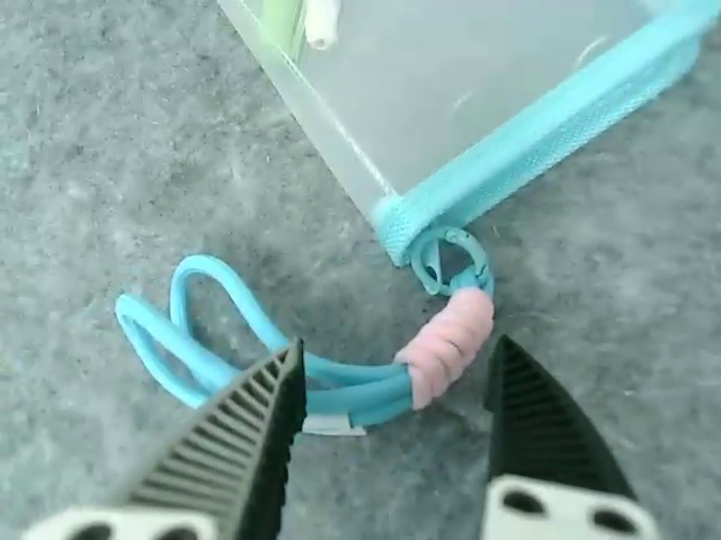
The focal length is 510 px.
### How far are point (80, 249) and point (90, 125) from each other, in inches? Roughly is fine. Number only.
2

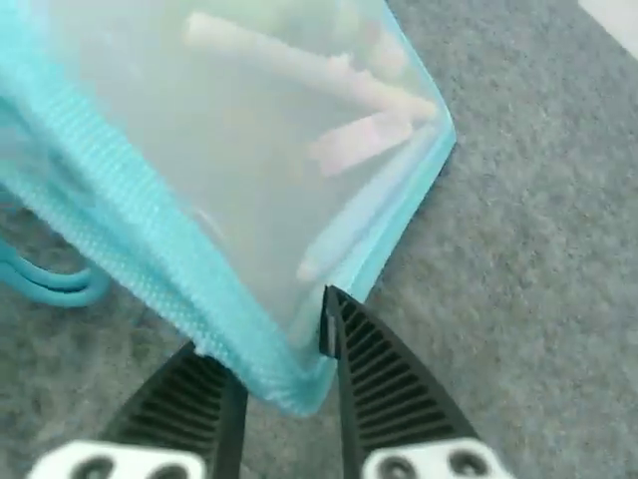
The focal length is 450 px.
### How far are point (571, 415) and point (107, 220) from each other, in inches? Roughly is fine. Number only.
9

